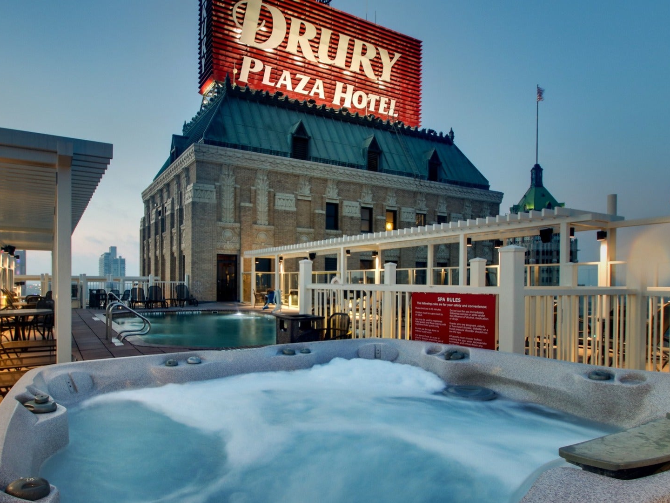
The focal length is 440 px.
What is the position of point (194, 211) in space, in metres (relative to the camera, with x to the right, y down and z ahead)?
(-6.34, -1.79, 19.24)

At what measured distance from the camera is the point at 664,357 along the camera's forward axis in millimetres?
6776

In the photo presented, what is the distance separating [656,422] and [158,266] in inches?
985

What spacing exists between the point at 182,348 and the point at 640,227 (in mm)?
9889

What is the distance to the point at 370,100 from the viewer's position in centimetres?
3074

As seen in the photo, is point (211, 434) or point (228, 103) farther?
point (228, 103)

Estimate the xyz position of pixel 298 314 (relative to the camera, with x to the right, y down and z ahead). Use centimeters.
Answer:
(-54, 89, 621)

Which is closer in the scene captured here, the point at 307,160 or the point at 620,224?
the point at 620,224

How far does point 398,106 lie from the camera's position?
32.0 m

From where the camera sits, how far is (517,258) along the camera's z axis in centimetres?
460

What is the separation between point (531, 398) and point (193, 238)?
17.2 metres

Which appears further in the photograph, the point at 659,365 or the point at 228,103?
the point at 228,103

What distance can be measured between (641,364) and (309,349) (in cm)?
378

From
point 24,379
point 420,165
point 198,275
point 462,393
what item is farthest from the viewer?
point 420,165

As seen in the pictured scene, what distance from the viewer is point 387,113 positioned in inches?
1235

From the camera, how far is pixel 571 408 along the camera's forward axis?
390cm

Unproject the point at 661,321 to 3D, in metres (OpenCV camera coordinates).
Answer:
(3.60, 0.78, 5.19)

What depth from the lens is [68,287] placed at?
4.65 metres

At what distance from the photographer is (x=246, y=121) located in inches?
853

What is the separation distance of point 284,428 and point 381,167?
22457 millimetres

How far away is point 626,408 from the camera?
3618mm

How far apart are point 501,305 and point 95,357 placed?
5.28m

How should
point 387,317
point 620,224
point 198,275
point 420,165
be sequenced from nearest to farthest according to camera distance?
1. point 387,317
2. point 620,224
3. point 198,275
4. point 420,165
